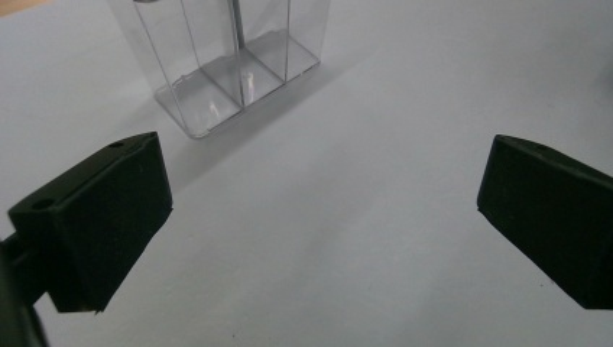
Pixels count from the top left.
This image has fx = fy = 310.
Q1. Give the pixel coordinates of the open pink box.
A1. not visible

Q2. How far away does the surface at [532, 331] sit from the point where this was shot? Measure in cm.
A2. about 17.4 cm

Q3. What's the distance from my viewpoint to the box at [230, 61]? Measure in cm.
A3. about 18.7 cm

